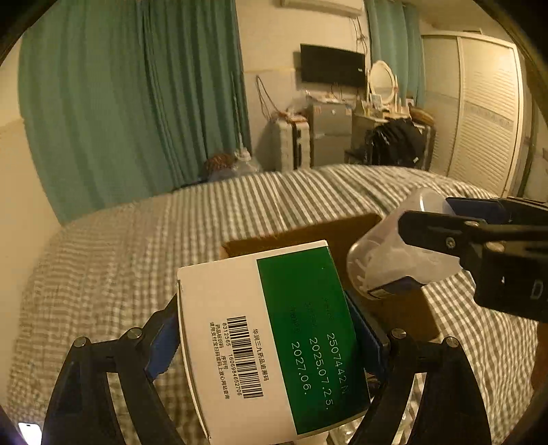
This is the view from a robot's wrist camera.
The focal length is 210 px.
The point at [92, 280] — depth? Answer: 36.2 cm
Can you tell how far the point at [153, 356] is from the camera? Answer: 6.2 cm
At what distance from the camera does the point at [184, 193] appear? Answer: 57.4 cm
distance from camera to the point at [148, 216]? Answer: 51.9 cm
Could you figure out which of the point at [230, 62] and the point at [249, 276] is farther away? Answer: the point at [230, 62]
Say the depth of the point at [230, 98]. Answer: 178.0 cm
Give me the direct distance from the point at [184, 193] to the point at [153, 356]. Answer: 57.1 cm
